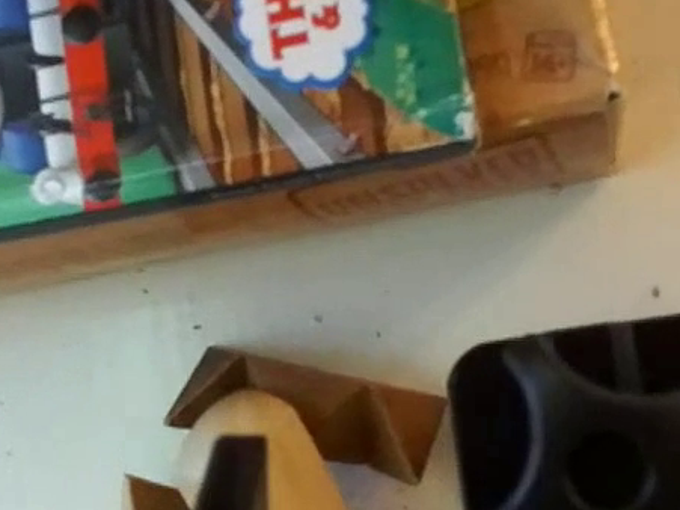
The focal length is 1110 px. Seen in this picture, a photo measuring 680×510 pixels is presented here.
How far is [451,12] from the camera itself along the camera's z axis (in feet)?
0.720

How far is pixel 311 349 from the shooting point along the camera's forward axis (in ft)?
0.915

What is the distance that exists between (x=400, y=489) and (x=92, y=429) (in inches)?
3.29

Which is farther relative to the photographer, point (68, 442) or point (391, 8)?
point (68, 442)

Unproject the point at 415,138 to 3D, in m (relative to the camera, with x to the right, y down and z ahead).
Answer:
(0.015, -0.022, 0.217)

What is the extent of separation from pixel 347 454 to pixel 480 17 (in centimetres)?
10.4

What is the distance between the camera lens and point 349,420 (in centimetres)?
25.6

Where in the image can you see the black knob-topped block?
(612, 463)

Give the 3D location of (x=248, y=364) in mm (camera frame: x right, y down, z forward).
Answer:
(-22, 26, 263)

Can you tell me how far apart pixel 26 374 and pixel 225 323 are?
57 mm

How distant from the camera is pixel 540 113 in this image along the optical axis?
0.222 meters

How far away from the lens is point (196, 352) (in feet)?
0.937

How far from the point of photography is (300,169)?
0.724 ft

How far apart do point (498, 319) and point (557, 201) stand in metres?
0.032

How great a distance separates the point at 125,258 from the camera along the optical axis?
0.272 metres

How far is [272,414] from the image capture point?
248mm

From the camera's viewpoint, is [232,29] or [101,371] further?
[101,371]
